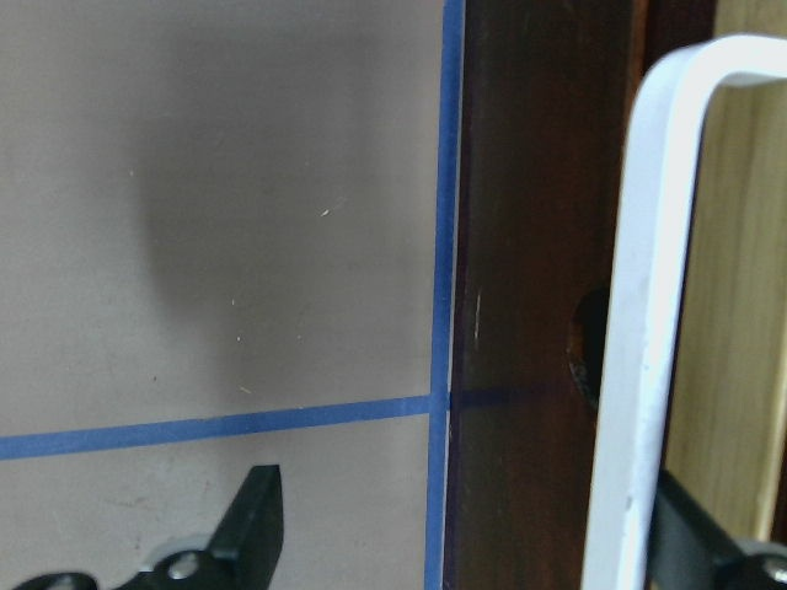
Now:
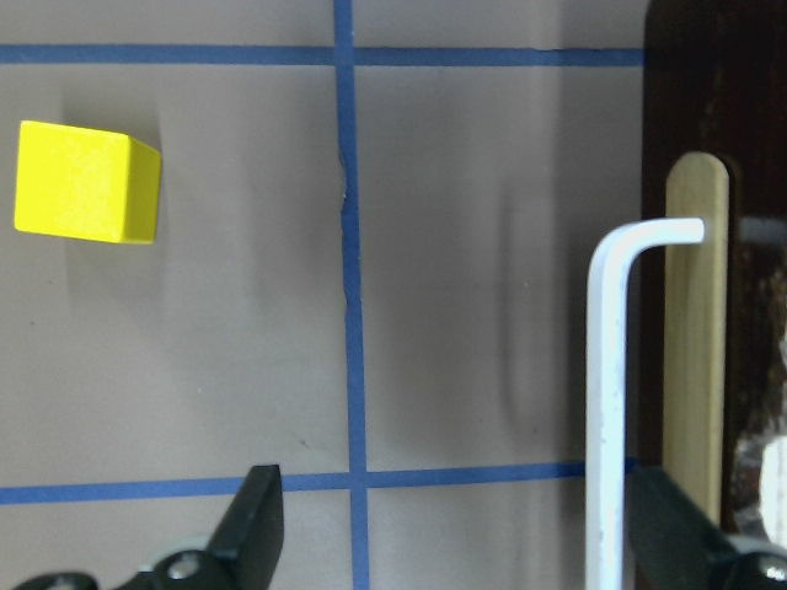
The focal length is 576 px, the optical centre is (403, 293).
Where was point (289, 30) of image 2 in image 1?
out of view
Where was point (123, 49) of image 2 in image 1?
out of view
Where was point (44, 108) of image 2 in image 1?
out of view
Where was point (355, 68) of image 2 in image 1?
out of view
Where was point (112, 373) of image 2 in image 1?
out of view
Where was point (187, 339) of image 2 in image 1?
out of view
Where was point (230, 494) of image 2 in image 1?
out of view
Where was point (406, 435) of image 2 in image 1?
out of view
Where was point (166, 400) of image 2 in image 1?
out of view
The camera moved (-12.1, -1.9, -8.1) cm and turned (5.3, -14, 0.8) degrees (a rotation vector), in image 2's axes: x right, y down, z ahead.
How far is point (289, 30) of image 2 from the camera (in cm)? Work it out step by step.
Match in image 1: out of view, so can't triangulate
Depth ~ 31.3 cm
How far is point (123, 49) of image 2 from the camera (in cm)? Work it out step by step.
Match in image 1: out of view, so can't triangulate
Depth ~ 30.5 cm
